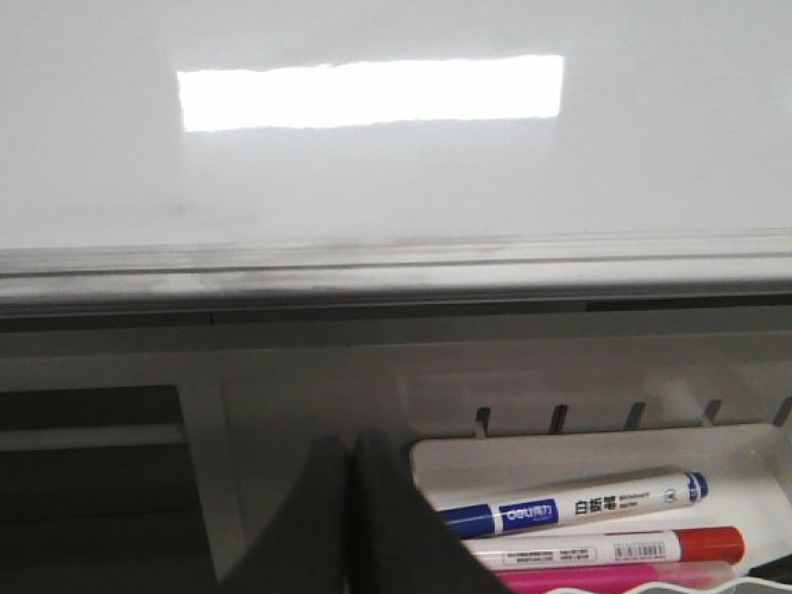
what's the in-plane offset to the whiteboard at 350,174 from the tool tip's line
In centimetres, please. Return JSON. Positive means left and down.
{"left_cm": 0.0, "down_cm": -2.3}
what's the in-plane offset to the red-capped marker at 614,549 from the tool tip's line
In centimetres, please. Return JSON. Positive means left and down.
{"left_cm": -12.1, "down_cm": 14.7}
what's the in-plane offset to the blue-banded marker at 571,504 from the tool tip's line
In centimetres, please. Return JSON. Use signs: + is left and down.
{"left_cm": -10.7, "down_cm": 13.8}
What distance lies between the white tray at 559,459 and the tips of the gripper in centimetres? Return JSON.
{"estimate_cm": 27.2}
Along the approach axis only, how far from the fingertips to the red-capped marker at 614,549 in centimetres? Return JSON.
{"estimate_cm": 15.4}
